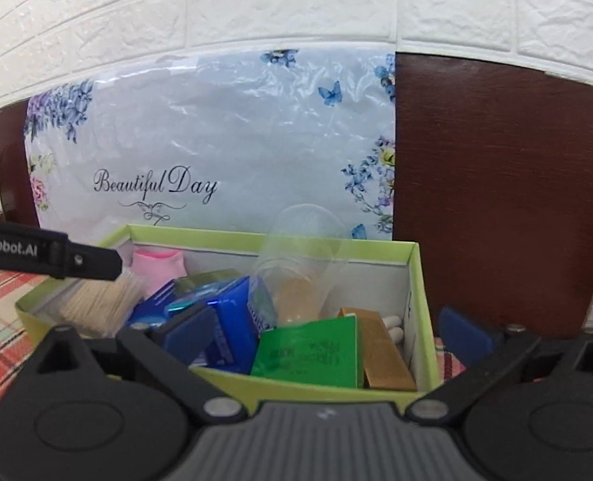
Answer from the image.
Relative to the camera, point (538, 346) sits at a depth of 7 centimetres.
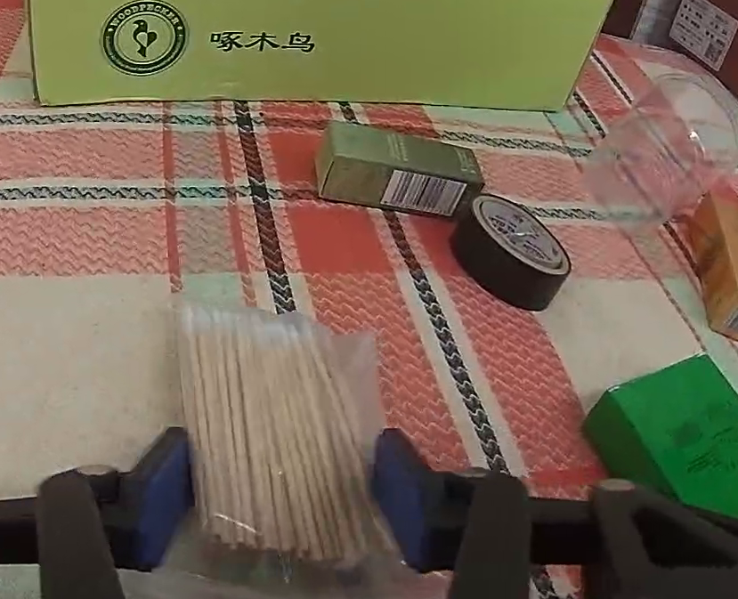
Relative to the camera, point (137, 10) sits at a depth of 23 centimetres.
